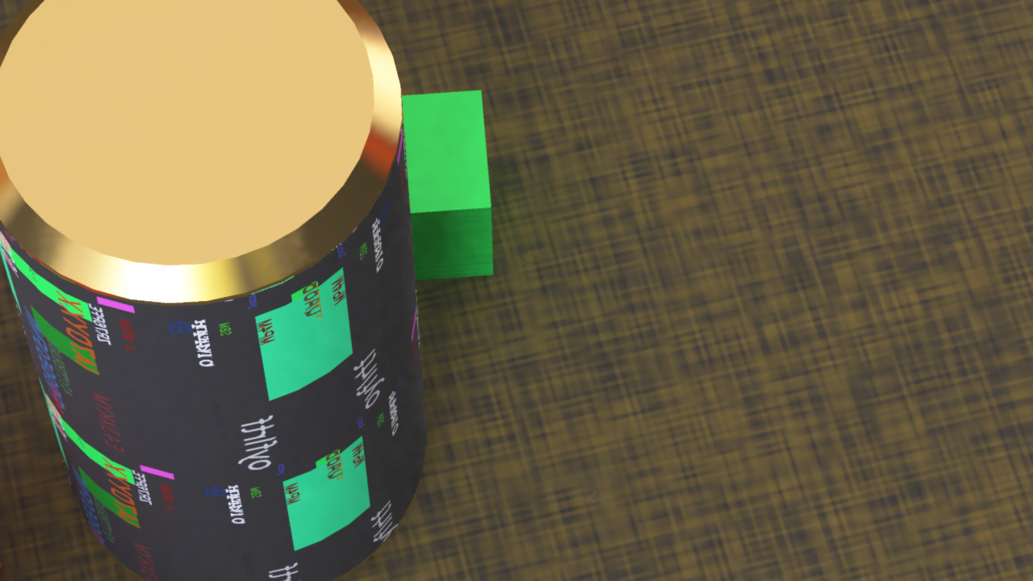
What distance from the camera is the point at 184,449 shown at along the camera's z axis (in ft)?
1.707

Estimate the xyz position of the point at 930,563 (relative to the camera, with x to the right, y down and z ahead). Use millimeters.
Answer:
(75, 50, 583)

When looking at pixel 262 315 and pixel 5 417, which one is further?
pixel 5 417

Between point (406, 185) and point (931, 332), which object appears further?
point (931, 332)

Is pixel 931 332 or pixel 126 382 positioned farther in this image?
pixel 931 332

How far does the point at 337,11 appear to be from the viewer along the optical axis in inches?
19.52

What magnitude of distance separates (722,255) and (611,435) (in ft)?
0.144

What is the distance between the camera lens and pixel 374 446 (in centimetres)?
54.7

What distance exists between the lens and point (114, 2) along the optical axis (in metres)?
0.497

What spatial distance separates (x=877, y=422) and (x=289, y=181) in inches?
6.26

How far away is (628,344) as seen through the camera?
60.5 centimetres

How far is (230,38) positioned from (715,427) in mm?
146

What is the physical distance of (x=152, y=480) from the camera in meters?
0.534

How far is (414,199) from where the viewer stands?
0.591 metres

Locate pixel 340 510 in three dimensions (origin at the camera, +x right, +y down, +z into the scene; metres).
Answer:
(-0.030, 0.038, 0.555)

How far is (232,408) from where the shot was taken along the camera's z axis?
50.8 cm
